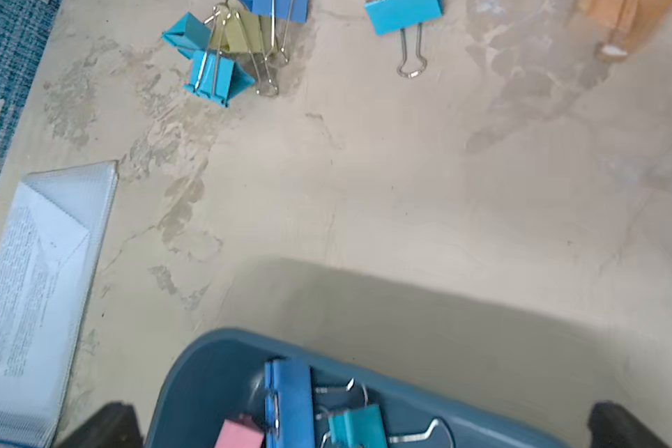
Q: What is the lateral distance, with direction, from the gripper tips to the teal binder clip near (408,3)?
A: right: 3.1cm
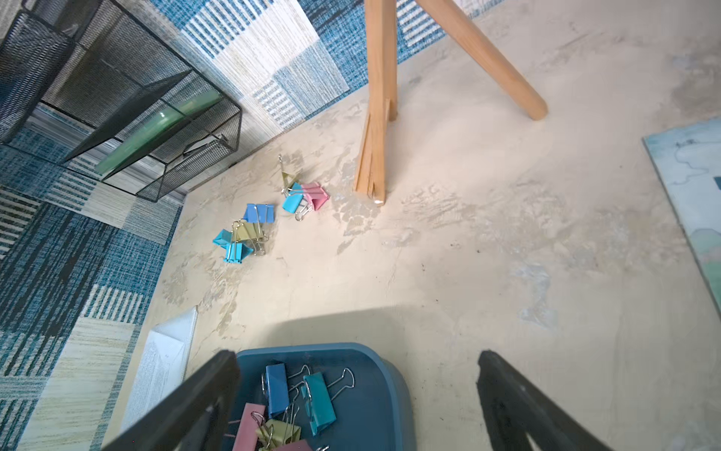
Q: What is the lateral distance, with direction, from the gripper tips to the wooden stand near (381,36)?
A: right: 1.9cm
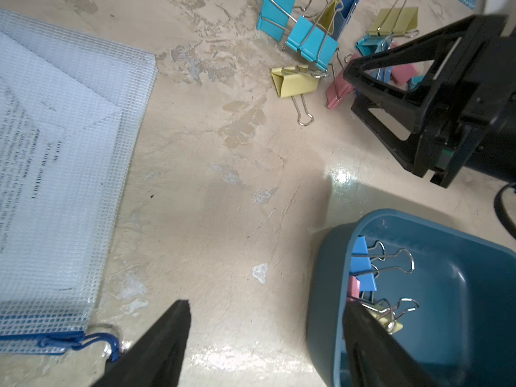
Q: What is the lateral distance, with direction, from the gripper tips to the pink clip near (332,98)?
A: right: 7.5cm
